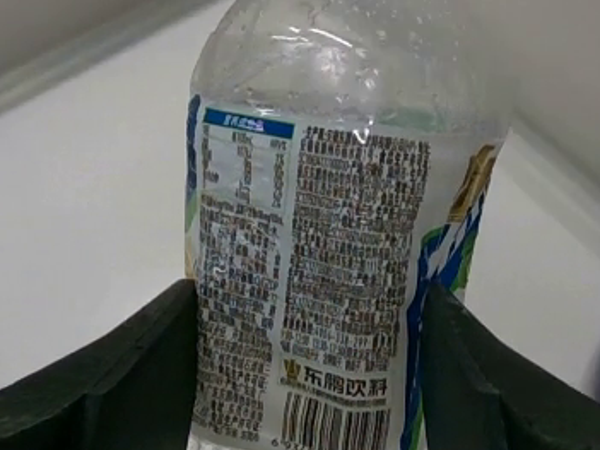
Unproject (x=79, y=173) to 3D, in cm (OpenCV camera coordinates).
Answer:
(-22.4, -5.2, 69.4)

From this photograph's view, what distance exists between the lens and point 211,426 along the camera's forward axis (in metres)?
0.14

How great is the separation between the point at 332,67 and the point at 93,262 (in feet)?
1.81

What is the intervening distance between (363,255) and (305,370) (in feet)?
0.08

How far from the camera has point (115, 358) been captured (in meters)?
0.10

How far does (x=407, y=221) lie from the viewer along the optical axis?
0.12 meters

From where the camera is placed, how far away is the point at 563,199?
0.63 meters

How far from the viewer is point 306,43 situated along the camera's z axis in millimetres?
129

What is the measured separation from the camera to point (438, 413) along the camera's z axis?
0.11 m

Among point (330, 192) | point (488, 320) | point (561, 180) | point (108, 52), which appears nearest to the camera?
point (330, 192)

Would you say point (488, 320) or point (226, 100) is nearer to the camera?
point (226, 100)

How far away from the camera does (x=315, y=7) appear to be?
13.2 centimetres

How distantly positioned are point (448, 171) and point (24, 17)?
2.491 ft

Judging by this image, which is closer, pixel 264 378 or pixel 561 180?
pixel 264 378

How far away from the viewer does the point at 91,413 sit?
80 mm

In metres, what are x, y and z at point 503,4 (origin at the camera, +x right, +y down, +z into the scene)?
(0.185, -0.201, 0.597)

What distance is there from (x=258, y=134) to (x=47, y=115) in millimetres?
679

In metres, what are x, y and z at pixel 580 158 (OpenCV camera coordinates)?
(0.267, -0.064, 0.624)

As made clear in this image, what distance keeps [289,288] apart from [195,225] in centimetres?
2.3

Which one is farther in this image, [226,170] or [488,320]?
[488,320]

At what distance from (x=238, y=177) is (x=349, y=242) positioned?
0.02m

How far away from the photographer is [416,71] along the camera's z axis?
124mm

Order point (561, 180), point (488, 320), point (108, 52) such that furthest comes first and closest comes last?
1. point (108, 52)
2. point (561, 180)
3. point (488, 320)
